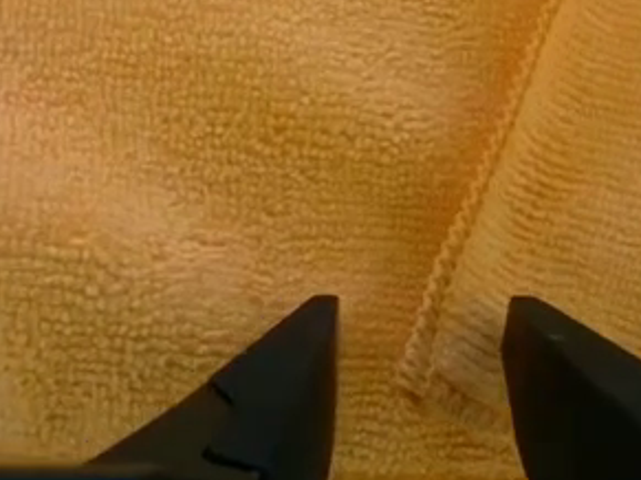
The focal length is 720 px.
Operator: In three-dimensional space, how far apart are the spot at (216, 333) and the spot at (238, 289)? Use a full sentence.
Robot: From the spot at (216, 333) to the spot at (238, 289) it is 8 mm.
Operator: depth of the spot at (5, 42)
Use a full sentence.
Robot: The picture puts the spot at (5, 42) at a depth of 114 mm.
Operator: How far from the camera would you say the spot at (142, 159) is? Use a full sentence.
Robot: The camera is separated from the spot at (142, 159) by 115 mm.
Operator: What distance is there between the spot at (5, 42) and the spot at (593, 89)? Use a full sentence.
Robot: The 3D distance between the spot at (5, 42) and the spot at (593, 89) comes to 100 mm.
